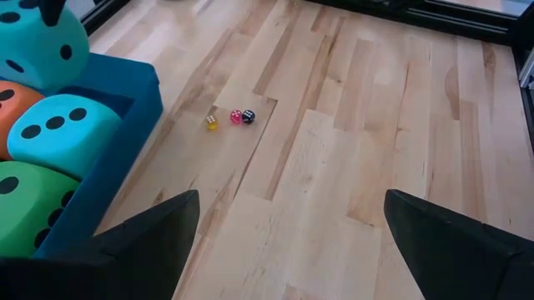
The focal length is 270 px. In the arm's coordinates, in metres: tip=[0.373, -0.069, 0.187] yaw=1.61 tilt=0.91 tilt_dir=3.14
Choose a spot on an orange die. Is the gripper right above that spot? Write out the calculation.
Orange die: at (19, 97)
Where the gripper would land: (271, 273)
Error right in the picture ≈ -0.274 m
Error up in the picture ≈ 0.163 m
Picture right, in the arm's axes = (cos(yaw), sin(yaw)) = (cos(1.61), sin(1.61)) = (-0.039, 0.999)
Picture up, in the arm's axes = (-sin(yaw), cos(yaw)) = (-0.999, -0.039)
Move = error right × picture right + error up × picture up = -0.274 × (-0.039, 0.999) + 0.163 × (-0.999, -0.039) = (-0.152, -0.280) m
Target = tip + move = (0.373, -0.069) + (-0.152, -0.280) = (0.221, -0.349) m
Length of the move = √((-0.152)² + (-0.280)²) = 0.319 m
Lined up (within 0.02 m)? 0.319 ≥ 0.02, so no
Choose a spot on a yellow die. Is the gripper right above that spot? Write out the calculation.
Yellow die: at (210, 119)
Where the gripper would land: (271, 273)
Error right in the picture ≈ -0.082 m
Error up in the picture ≈ 0.196 m
Picture right, in the arm's axes = (cos(yaw), sin(yaw)) = (cos(1.61), sin(1.61)) = (-0.039, 0.999)
Picture up, in the arm's axes = (-sin(yaw), cos(yaw)) = (-0.999, -0.039)
Move = error right × picture right + error up × picture up = -0.082 × (-0.039, 0.999) + 0.196 × (-0.999, -0.039) = (-0.193, -0.090) m
Target = tip + move = (0.373, -0.069) + (-0.193, -0.090) = (0.180, -0.159) m
Length of the move = √((-0.193)² + (-0.090)²) = 0.213 m
Lined up (within 0.02 m)? 0.213 ≥ 0.02, so no
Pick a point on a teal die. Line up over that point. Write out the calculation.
Teal die: at (45, 41)
Where the gripper would land: (271, 273)
Error right in the picture ≈ -0.237 m
Error up in the picture ≈ 0.203 m
Picture right, in the arm's axes = (cos(yaw), sin(yaw)) = (cos(1.61), sin(1.61)) = (-0.039, 0.999)
Picture up, in the arm's axes = (-sin(yaw), cos(yaw)) = (-0.999, -0.039)
Move = error right × picture right + error up × picture up = -0.237 × (-0.039, 0.999) + 0.203 × (-0.999, -0.039) = (-0.194, -0.245) m
Target = tip + move = (0.373, -0.069) + (-0.194, -0.245) = (0.179, -0.314) m
Length of the move = √((-0.194)² + (-0.245)²) = 0.313 m
Lined up to begin with (within 0.02 m)? 0.313 ≥ 0.02, so no
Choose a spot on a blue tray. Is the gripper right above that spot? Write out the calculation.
Blue tray: at (118, 82)
Where the gripper would land: (271, 273)
Error right in the picture ≈ -0.213 m
Error up in the picture ≈ 0.240 m
Picture right, in the arm's axes = (cos(yaw), sin(yaw)) = (cos(1.61), sin(1.61)) = (-0.039, 0.999)
Picture up, in the arm's axes = (-sin(yaw), cos(yaw)) = (-0.999, -0.039)
Move = error right × picture right + error up × picture up = -0.213 × (-0.039, 0.999) + 0.240 × (-0.999, -0.039) = (-0.231, -0.222) m
Target = tip + move = (0.373, -0.069) + (-0.231, -0.222) = (0.142, -0.291) m
Length of the move = √((-0.231)² + (-0.222)²) = 0.320 m
Lined up (within 0.02 m)? 0.320 ≥ 0.02, so no
